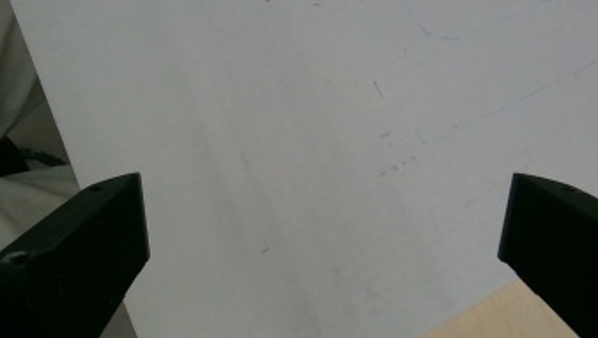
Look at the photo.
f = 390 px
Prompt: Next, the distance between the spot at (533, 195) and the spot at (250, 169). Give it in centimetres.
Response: Approximately 21.3 cm

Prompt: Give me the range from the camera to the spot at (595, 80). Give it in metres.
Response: Approximately 0.351 m

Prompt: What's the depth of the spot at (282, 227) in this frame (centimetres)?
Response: Approximately 27.7 cm

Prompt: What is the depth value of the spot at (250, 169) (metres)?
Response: Approximately 0.283 m

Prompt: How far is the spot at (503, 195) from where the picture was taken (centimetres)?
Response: Approximately 31.0 cm

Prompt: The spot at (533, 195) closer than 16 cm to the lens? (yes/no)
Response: Yes

